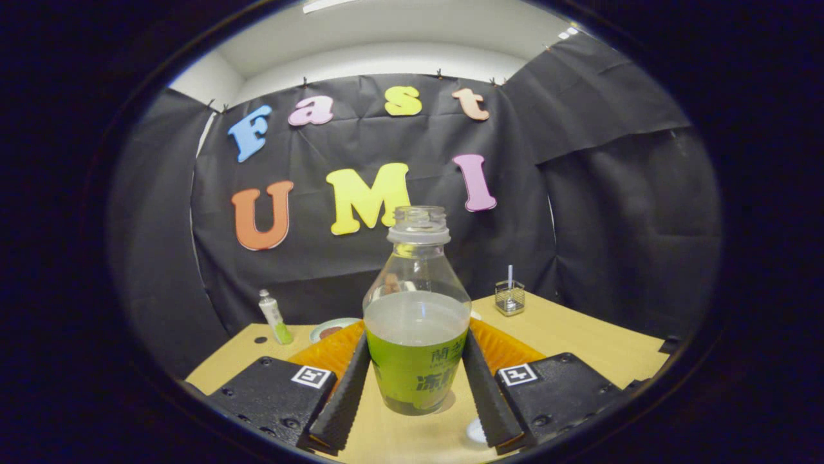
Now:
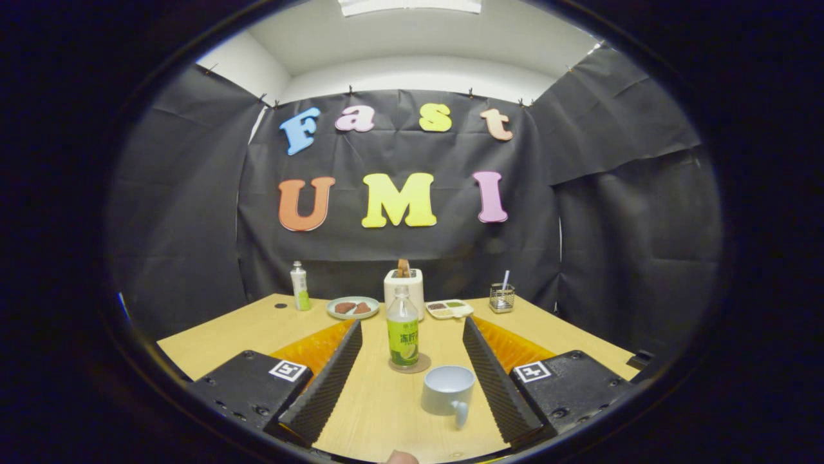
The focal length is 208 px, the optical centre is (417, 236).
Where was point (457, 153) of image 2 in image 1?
[431, 137]
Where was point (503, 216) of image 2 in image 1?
[492, 203]
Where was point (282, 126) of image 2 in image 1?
[230, 131]
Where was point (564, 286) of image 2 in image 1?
[563, 269]
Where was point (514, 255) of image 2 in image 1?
[507, 244]
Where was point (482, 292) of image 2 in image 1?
[481, 291]
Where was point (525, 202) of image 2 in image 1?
[511, 185]
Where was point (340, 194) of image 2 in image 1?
[301, 199]
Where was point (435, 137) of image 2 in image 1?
[405, 122]
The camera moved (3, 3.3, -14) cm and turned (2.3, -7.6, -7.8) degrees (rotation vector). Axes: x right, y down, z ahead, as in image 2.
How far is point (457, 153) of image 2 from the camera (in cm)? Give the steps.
In image 1: (431, 137)
Lens distortion: too large to triangulate
Estimated depth ≈ 94.4 cm
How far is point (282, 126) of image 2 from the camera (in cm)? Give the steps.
In image 1: (230, 131)
Lens distortion: too large to triangulate
Estimated depth ≈ 83.8 cm
